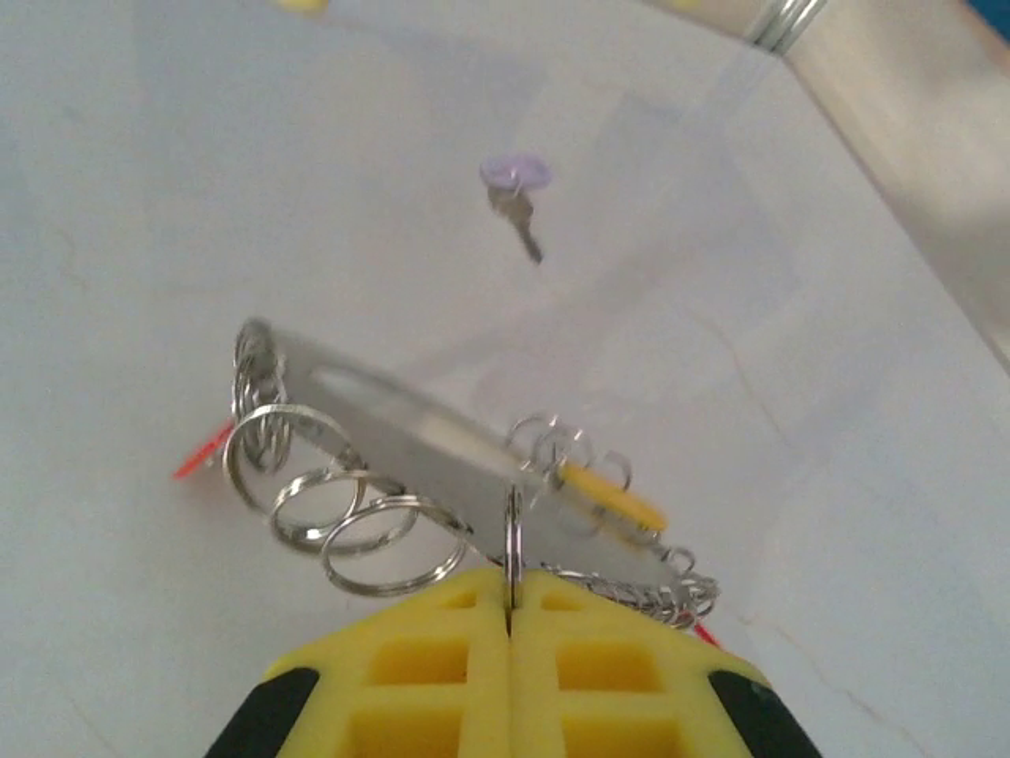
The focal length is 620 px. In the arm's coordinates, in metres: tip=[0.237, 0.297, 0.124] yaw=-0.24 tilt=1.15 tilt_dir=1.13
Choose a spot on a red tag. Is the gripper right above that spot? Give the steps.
Red tag: pixel (205, 454)
Going straight down, the gripper lands at: (348, 708)
Error right in the image ≈ -0.057 m
Error up in the image ≈ 0.067 m
Image right, in the arm's axes = (cos(yaw), sin(yaw)) = (cos(-0.24), sin(-0.24)) = (0.971, -0.238)
Image up, in the arm's axes = (-sin(yaw), cos(yaw)) = (0.238, 0.971)
Move = error right · image right + error up · image up = -0.057 · (0.971, -0.238) + 0.067 · (0.238, 0.971) = (-0.039, 0.079) m
Target = tip + move = (0.237, 0.297) + (-0.039, 0.079) = (0.198, 0.376) m
Length of the move = √((-0.039)² + 0.079²) = 0.088 m
Lined up (within 0.02 m)? 0.088 ≥ 0.02, so no
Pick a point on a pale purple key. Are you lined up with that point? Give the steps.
Pale purple key: pixel (502, 172)
Going straight down, the gripper lands at: (348, 708)
Error right in the image ≈ 0.041 m
Error up in the image ≈ 0.266 m
Image right, in the arm's axes = (cos(yaw), sin(yaw)) = (cos(-0.24), sin(-0.24)) = (0.971, -0.238)
Image up, in the arm's axes = (-sin(yaw), cos(yaw)) = (0.238, 0.971)
Move = error right · image right + error up · image up = 0.041 · (0.971, -0.238) + 0.266 · (0.238, 0.971) = (0.103, 0.249) m
Target = tip + move = (0.237, 0.297) + (0.103, 0.249) = (0.340, 0.546) m
Length of the move = √(0.103² + 0.249²) = 0.269 m
Lined up (within 0.02 m)? 0.269 ≥ 0.02, so no
